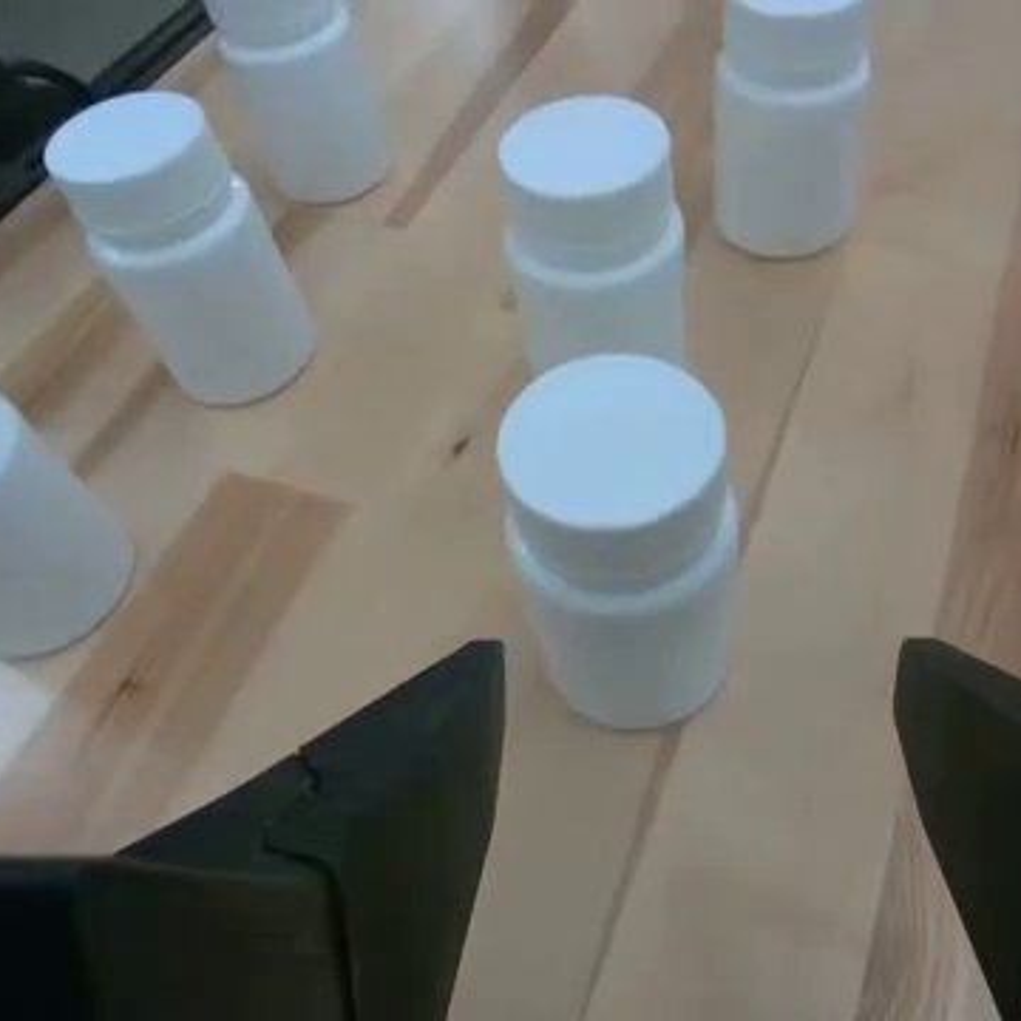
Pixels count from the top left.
Query: how wide is the bottle cap at column 137, row 160, more than 2 centimetres?
Result: Yes.
